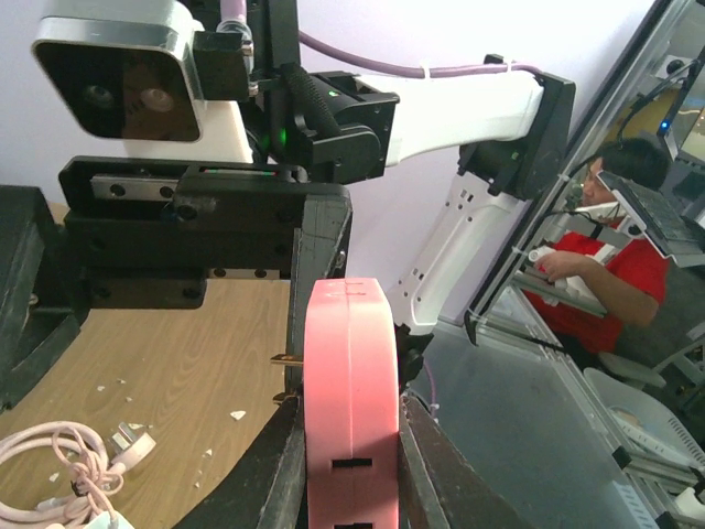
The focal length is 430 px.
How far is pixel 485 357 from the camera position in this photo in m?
0.86

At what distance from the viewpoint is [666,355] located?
65.69 inches

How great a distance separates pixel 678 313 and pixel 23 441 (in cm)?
203.3

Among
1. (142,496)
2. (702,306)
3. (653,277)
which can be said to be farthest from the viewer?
(702,306)

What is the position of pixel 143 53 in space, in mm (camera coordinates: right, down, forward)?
(-61, -64, 126)

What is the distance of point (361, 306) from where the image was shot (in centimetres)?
8.2

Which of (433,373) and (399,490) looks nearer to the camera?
(399,490)

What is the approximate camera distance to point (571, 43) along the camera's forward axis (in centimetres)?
65.6

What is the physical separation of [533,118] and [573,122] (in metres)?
0.38

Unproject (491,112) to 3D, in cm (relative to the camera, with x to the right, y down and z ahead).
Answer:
(12.0, -13.3, 36.6)

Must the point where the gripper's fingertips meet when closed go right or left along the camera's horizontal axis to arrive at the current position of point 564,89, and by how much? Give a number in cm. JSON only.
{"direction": "right", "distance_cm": 18.8}

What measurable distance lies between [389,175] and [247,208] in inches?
24.77

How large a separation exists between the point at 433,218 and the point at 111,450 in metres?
0.62

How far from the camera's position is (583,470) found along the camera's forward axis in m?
0.68

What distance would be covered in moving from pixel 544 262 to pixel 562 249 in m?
0.11

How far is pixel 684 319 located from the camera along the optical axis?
167.6 centimetres

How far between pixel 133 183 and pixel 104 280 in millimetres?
47

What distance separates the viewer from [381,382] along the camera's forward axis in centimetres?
7.6

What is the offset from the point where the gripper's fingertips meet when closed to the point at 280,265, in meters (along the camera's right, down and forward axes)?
(-0.034, -0.036, 0.108)

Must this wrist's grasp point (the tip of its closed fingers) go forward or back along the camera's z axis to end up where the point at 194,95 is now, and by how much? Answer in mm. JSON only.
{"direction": "forward", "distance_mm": 48}

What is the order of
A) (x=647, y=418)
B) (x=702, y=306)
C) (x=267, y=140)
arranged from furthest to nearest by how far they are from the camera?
1. (x=702, y=306)
2. (x=647, y=418)
3. (x=267, y=140)

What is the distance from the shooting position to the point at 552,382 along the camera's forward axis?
881 mm

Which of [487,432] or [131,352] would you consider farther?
[487,432]

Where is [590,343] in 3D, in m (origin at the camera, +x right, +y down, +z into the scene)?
(0.838, 0.259, 1.497)

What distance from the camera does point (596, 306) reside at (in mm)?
1365

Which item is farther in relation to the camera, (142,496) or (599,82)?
(599,82)

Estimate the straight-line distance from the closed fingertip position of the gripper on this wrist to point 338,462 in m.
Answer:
0.02
